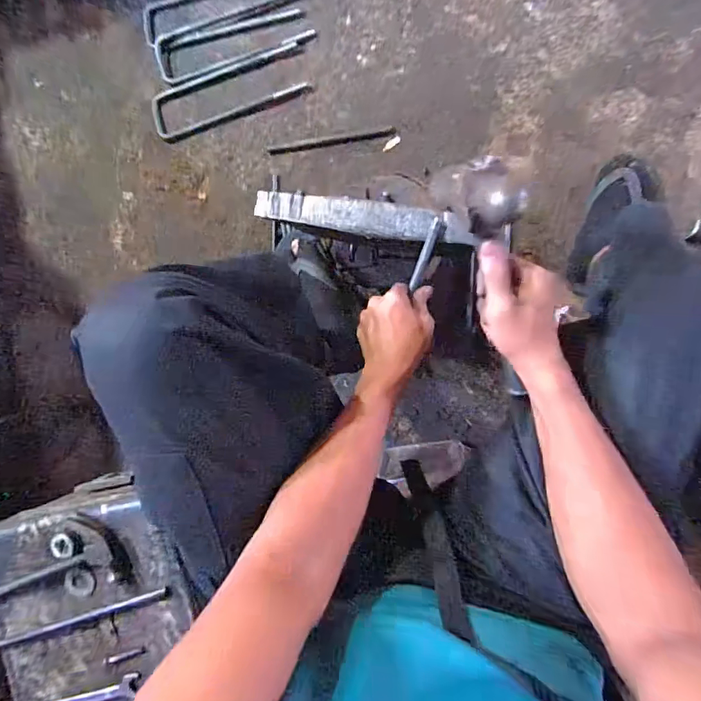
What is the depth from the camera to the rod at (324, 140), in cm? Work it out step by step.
Edge pixels: (267, 150), (398, 131)
Physical span across the view ~ 28.9 cm
Span in the image = sqrt((398 - 267)**2 + (150 - 131)**2) = 132 px
Focal length ~ 430 px
Depth = focal length * physical span / span in the image = 430 * 28.9 / 132 = 94.1 cm
